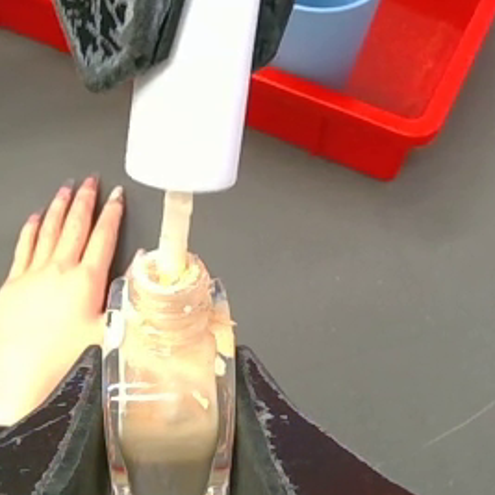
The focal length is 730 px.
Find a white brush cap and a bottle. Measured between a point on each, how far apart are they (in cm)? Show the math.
White brush cap: at (190, 101), depth ≈ 9.4 cm
Bottle: at (169, 329), depth ≈ 11.2 cm
Difference across the image ≈ 3.1 cm
Depth difference = 11.2 − 9.4 = 1.8 cm
Straight-line distance = √(difference across the image² + depth difference²) = √(3.1² + 1.8²) = 3.6 cm
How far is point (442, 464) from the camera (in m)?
0.431
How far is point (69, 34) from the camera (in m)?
0.097
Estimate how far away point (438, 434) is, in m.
0.439
